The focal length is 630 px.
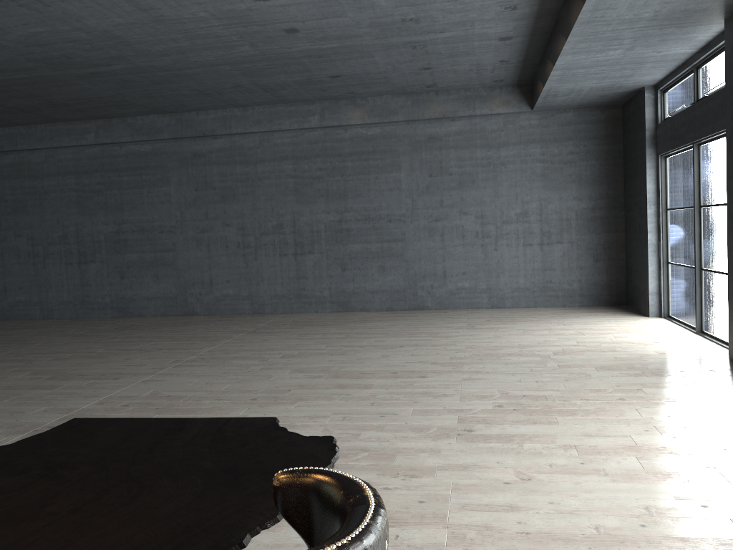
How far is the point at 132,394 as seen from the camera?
6904mm

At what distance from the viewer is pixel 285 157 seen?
13.2 metres

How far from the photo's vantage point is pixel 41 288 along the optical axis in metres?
14.4

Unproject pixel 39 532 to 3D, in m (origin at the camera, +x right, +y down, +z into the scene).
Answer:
(-0.84, 0.68, 1.63)

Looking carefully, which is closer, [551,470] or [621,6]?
[551,470]

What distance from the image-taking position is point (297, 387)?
6883 millimetres

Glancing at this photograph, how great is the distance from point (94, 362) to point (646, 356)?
7278 millimetres

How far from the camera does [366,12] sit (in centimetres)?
779

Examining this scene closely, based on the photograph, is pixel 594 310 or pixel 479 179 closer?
pixel 594 310

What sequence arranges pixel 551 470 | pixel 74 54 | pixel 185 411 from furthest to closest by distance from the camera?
pixel 74 54 → pixel 185 411 → pixel 551 470

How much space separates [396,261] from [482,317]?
2.31m

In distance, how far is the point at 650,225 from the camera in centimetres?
1053

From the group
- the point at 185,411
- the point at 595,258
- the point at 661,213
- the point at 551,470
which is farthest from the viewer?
the point at 595,258

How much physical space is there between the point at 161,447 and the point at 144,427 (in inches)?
11.9

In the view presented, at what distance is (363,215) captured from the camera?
13.0 meters

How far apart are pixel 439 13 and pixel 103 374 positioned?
622 centimetres

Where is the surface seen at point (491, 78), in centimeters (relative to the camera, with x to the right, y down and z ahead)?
(228, -347, 1158)

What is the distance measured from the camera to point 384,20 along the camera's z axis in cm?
811

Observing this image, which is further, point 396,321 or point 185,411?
point 396,321

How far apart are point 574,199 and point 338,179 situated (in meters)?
4.68

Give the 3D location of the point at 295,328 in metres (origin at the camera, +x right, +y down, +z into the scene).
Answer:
(-1.25, 1.06, 11.26)

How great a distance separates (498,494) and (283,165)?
1029 cm

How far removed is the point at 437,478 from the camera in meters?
4.21
